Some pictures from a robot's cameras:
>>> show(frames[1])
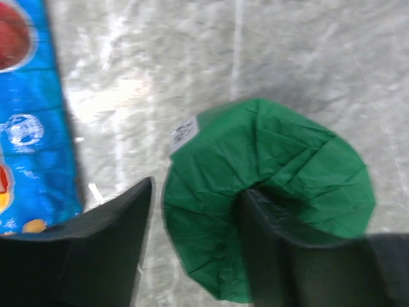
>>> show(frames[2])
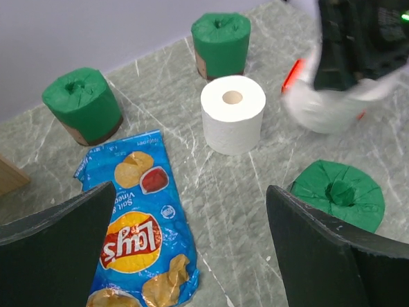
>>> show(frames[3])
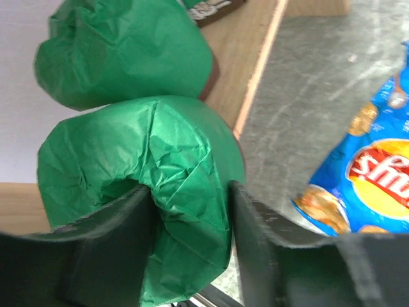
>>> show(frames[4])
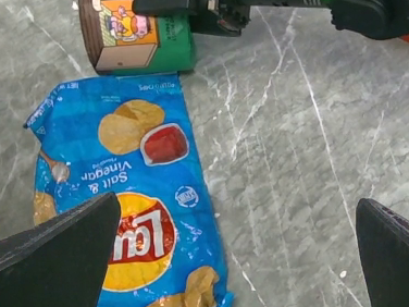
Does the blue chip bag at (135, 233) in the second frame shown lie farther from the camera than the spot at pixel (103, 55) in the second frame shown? no
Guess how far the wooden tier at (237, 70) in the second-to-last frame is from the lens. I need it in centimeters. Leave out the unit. 23.5
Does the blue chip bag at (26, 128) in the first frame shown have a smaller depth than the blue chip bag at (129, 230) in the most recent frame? yes
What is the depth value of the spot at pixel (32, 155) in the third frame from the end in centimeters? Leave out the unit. 55.7
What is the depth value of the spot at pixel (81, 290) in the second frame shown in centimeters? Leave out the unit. 10.8
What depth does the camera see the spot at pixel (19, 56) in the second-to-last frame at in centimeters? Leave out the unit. 34.6
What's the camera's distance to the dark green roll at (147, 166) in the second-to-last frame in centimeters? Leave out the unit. 11.4
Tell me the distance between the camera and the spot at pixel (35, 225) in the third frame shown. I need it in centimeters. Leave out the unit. 24.7
